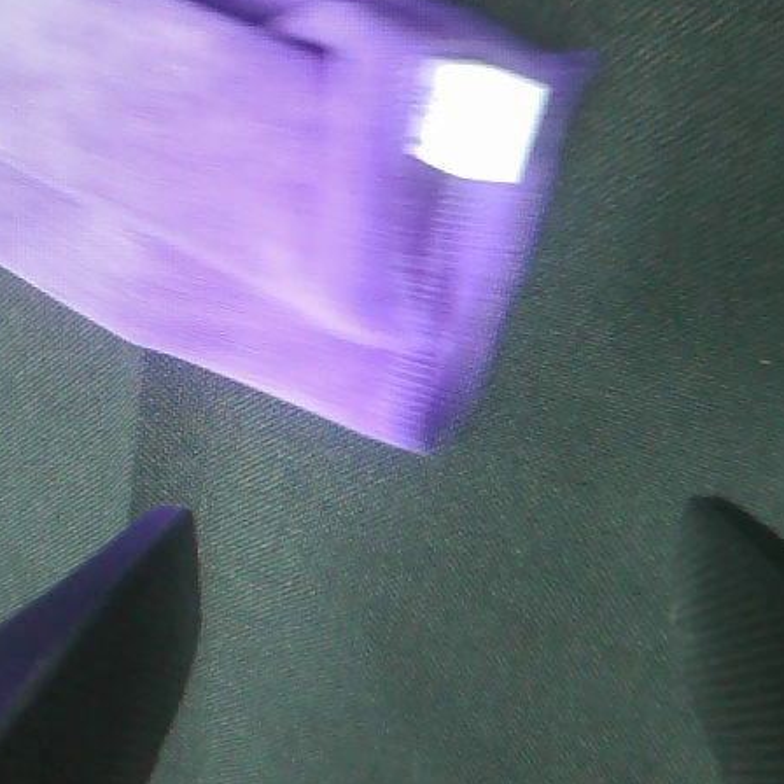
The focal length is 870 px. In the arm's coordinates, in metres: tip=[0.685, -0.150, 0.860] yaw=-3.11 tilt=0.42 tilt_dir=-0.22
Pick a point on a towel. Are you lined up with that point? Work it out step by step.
Towel: pixel (223, 181)
Spot straight below the gripper: (598, 362)
Gap right in the picture ≈ -0.099 m
Gap up in the picture ≈ 0.042 m
Picture right, in the arm's axes = (cos(yaw), sin(yaw)) = (cos(-3.11), sin(-3.11)) = (-1.000, -0.032)
Picture up, in the arm's axes = (-sin(yaw), cos(yaw)) = (0.032, -1.000)
Move = gap right × picture right + gap up × picture up = -0.099 × (-1.000, -0.032) + 0.042 × (0.032, -1.000) = (0.100, -0.039) m
Goal = tip + move = (0.685, -0.150) + (0.100, -0.039) = (0.785, -0.189) m
Length of the move = √(0.100² + (-0.039)²) = 0.107 m
Lined up (within 0.02 m)? 0.107 ≥ 0.02, so no
